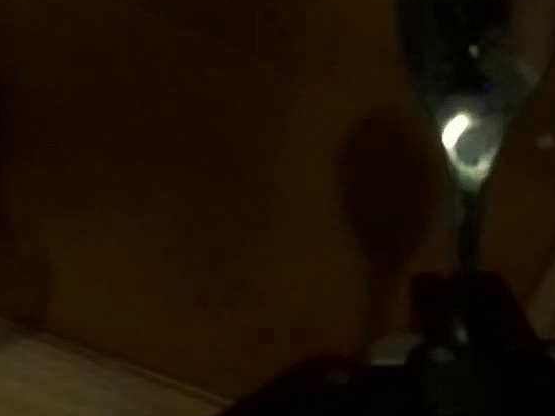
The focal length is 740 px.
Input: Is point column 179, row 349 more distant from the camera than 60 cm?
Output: No.
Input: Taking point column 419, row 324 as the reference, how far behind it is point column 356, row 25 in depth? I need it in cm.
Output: 6.7 cm.
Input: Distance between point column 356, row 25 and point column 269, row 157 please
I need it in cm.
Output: 5.3 cm.
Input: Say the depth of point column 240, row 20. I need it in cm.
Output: 21.9 cm.
